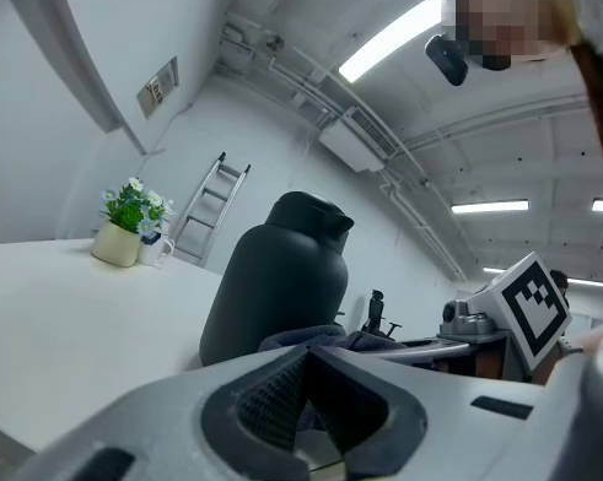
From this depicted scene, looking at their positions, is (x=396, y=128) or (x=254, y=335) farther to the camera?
(x=396, y=128)

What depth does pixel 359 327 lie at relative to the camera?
129.11 inches

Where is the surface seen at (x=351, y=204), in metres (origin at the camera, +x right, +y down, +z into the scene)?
(0.871, -0.640, 3.161)

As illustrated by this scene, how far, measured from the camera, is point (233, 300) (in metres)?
0.154

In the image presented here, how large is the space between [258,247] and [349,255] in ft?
10.151

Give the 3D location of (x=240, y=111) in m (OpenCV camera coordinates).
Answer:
(-0.857, -1.827, 2.298)

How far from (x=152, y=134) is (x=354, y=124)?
7.923 feet

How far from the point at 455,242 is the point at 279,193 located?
5.034 meters

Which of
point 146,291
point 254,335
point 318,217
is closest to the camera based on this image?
point 254,335

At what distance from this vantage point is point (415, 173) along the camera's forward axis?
10.216 ft

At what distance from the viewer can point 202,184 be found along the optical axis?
210.0cm

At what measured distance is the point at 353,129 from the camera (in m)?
2.315

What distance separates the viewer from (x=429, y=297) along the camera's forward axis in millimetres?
4558

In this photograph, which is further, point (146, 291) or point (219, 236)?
point (219, 236)

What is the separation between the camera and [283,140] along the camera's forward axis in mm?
2595

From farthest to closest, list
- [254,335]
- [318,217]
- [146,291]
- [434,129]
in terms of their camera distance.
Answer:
[434,129], [146,291], [318,217], [254,335]

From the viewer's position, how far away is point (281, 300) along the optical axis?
0.146 meters

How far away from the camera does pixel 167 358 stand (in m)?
0.153

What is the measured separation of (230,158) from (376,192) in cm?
266.0

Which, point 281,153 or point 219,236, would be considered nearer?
point 219,236

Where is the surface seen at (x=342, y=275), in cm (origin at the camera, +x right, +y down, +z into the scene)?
(4.0, 3.4, 17.7)

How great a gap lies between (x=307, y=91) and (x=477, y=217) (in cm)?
436.9

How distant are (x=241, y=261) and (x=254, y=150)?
2.642m
